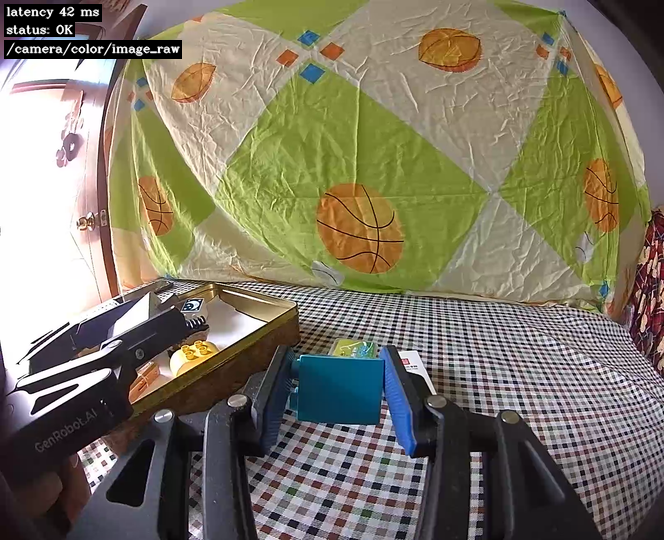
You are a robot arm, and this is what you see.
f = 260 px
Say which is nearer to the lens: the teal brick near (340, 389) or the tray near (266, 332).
the teal brick
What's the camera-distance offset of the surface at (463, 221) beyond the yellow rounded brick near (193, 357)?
6.9 inches
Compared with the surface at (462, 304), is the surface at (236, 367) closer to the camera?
yep
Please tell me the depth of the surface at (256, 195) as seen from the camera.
17.9 inches
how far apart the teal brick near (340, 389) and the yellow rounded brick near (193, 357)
7.1 inches
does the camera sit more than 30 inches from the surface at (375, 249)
nope
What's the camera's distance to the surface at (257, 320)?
15.0 inches
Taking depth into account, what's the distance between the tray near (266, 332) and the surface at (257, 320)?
4.6 inches
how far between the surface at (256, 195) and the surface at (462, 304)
17.5 inches
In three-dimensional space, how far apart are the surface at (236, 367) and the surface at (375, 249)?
11.9 inches
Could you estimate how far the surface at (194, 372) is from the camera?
7.5 inches
